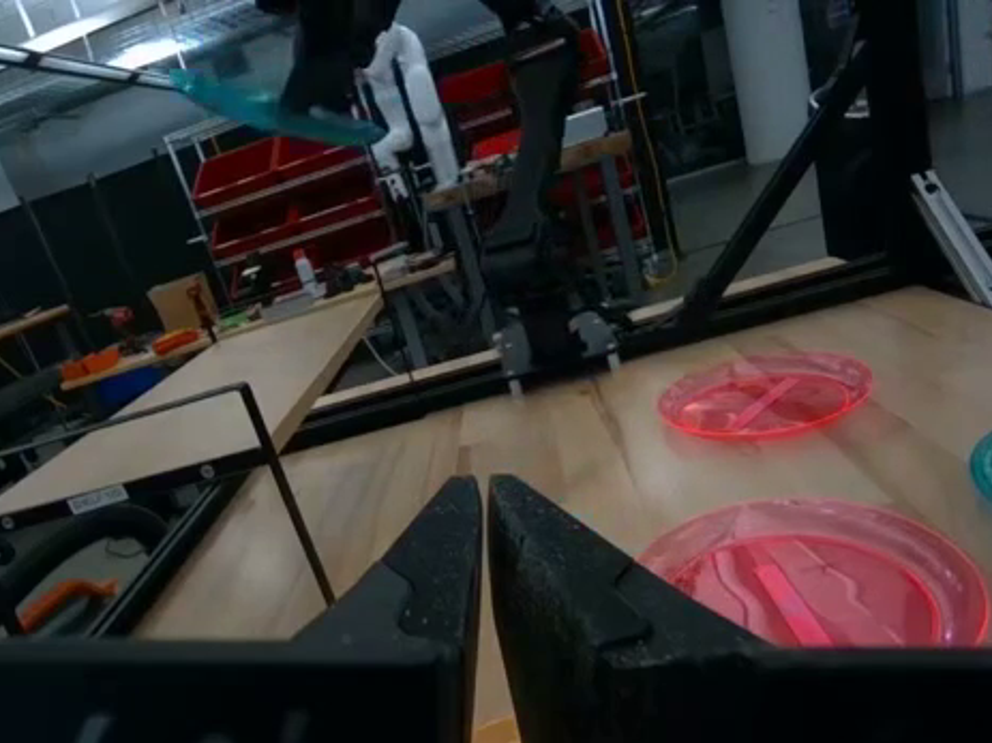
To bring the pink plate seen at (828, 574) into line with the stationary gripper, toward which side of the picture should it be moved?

left

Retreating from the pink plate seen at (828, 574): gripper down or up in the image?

up

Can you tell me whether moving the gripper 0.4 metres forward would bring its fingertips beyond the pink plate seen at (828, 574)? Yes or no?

yes

